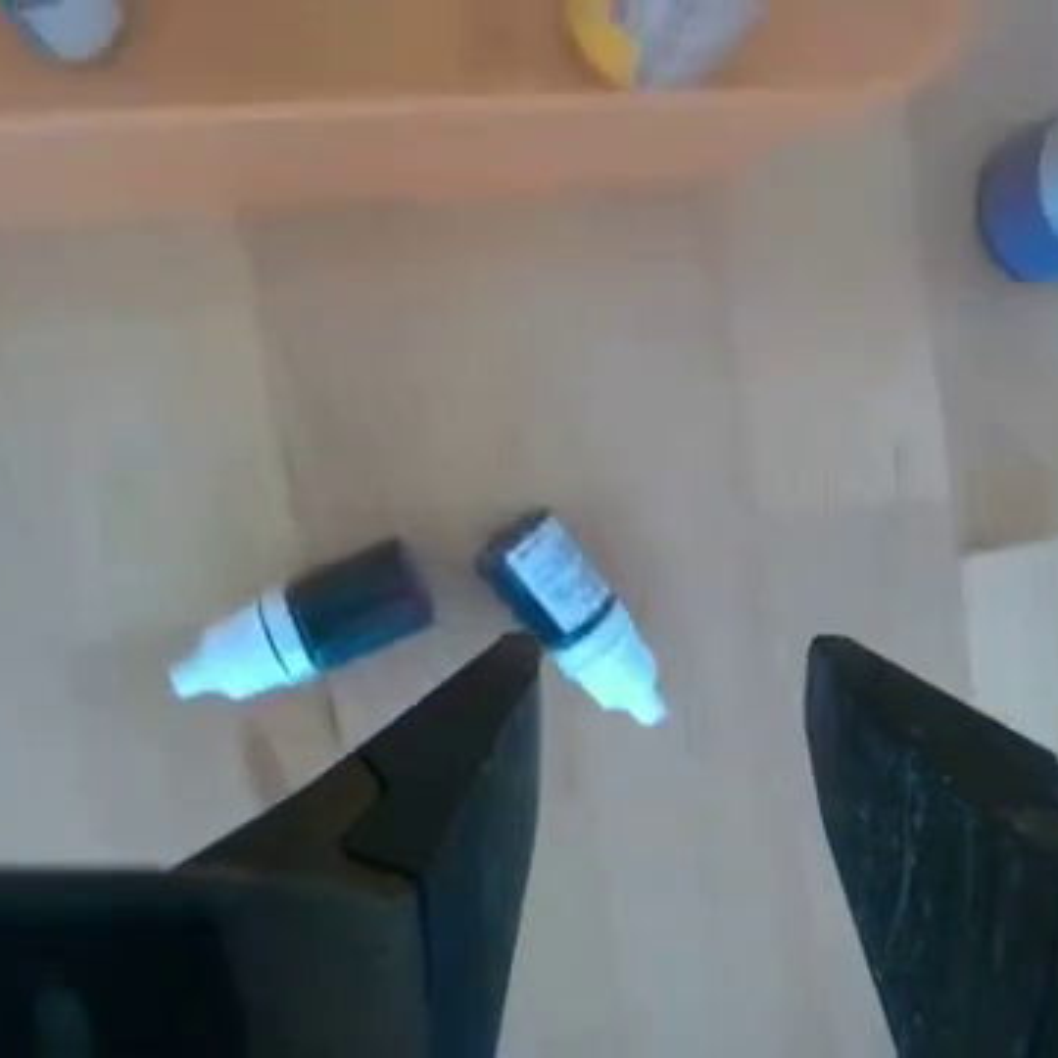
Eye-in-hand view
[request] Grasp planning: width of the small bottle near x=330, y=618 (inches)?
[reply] 0.7 in
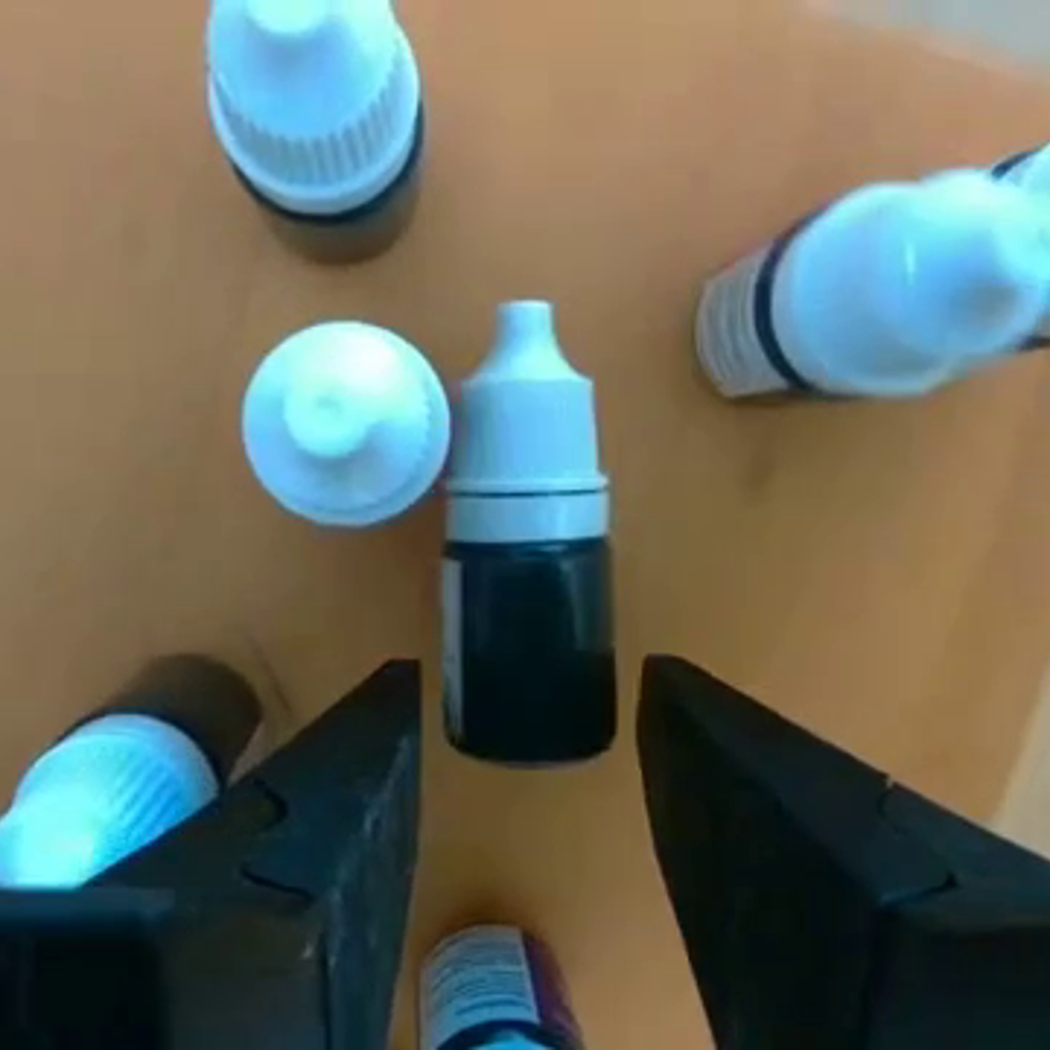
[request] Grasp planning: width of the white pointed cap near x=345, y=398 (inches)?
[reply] 0.7 in
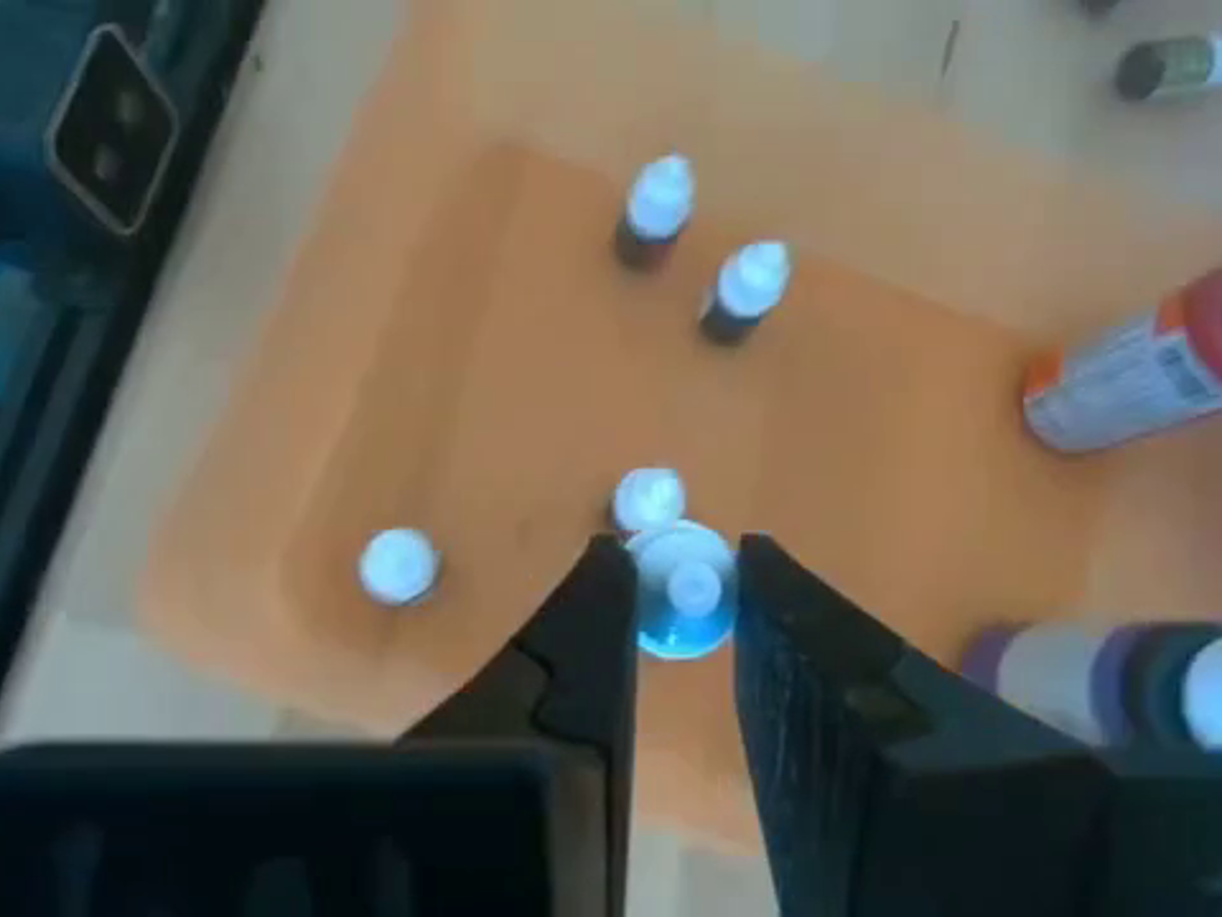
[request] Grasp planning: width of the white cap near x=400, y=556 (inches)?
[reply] 0.7 in
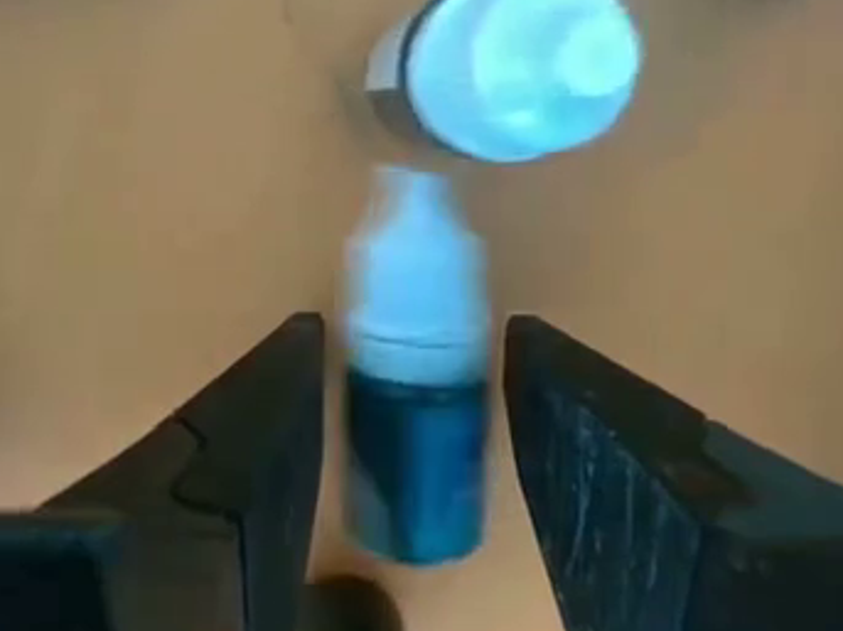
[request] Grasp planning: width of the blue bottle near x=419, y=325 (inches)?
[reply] 0.7 in
